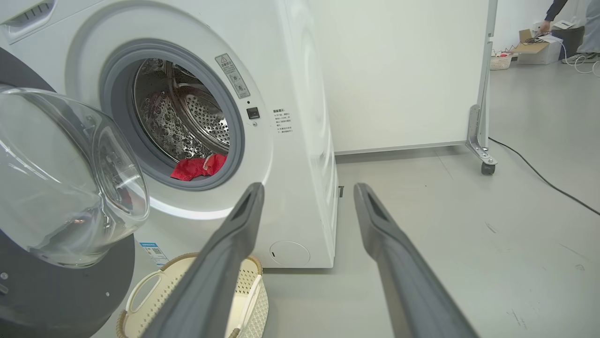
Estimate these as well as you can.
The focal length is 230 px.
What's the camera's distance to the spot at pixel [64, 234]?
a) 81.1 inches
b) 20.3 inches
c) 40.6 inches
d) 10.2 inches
d)
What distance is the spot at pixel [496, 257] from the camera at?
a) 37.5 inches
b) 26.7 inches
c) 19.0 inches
c)
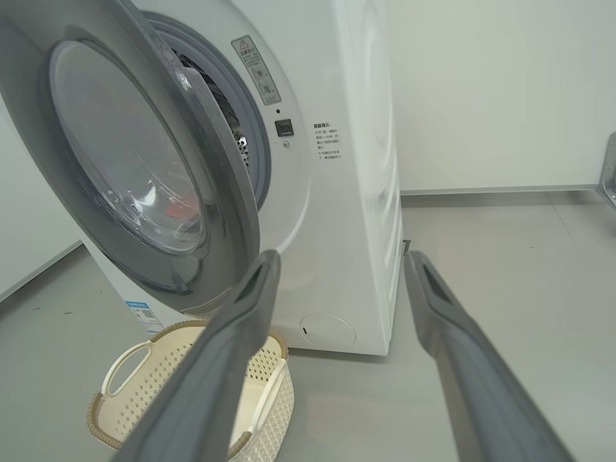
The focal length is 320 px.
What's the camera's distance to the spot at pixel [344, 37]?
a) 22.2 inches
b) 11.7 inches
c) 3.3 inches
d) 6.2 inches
b)
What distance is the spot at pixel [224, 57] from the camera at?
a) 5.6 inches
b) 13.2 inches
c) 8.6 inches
b)
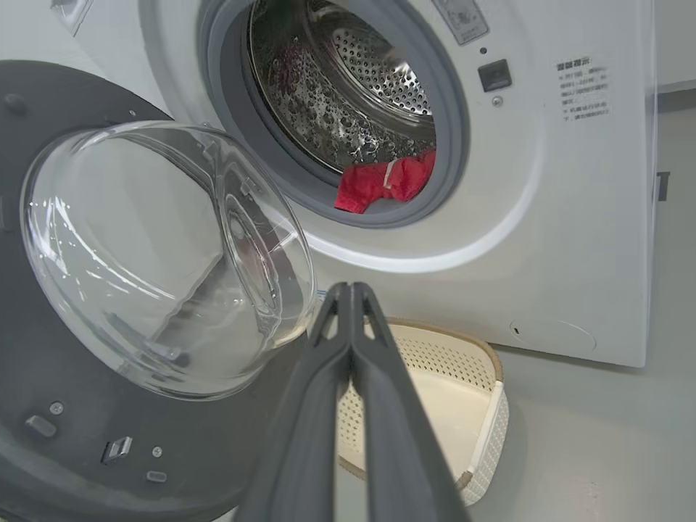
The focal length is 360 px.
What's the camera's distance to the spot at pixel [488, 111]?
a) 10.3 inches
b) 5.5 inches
a)
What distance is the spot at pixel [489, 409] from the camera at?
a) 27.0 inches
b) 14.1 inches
b)
